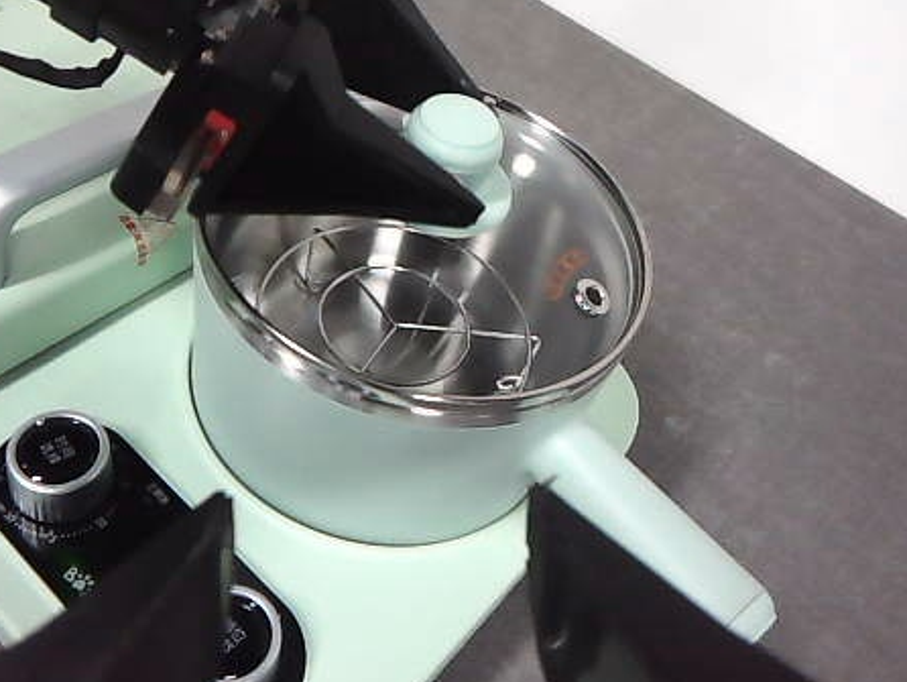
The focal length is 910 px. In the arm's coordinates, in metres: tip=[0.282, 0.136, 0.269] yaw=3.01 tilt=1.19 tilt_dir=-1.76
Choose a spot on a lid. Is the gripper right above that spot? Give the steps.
Lid: at (476, 328)
Going straight down, the gripper lands: below the image
Error right in the image ~ 0.061 m
Error up in the image ~ 0.188 m
Image right, in the arm's axes = (cos(yaw), sin(yaw)) = (cos(3.01), sin(3.01)) = (-0.991, 0.131)
Image up, in the arm's axes = (-sin(yaw), cos(yaw)) = (-0.131, -0.991)
Move = error right * image right + error up * image up = 0.061 * (-0.991, 0.131) + 0.188 * (-0.131, -0.991) = (-0.085, -0.178) m
Target = tip + move = (0.282, 0.136) + (-0.085, -0.178) = (0.197, -0.042) m
Distance to move = sqrt((-0.085)**2 + (-0.178)**2) = 0.197 m
Lined up (within 0.02 m)? 0.197 >= 0.02, so no
